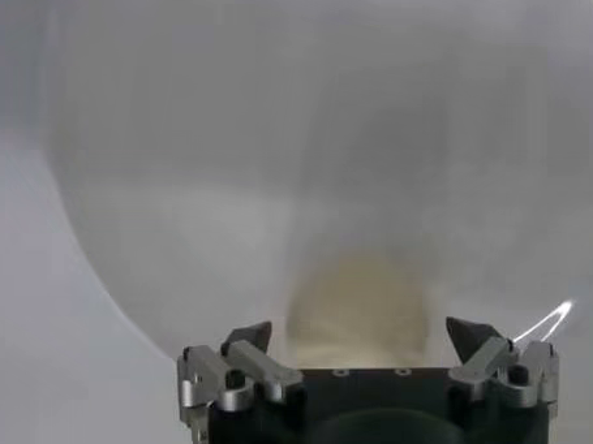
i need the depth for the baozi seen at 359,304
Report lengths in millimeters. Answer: 250 millimeters
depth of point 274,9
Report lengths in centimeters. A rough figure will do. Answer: 23 centimeters
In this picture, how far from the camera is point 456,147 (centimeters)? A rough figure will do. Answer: 24 centimeters
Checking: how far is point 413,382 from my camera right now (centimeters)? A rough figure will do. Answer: 15 centimeters
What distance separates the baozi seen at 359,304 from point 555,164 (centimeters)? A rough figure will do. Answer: 14 centimeters
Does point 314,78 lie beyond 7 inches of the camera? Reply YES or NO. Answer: YES
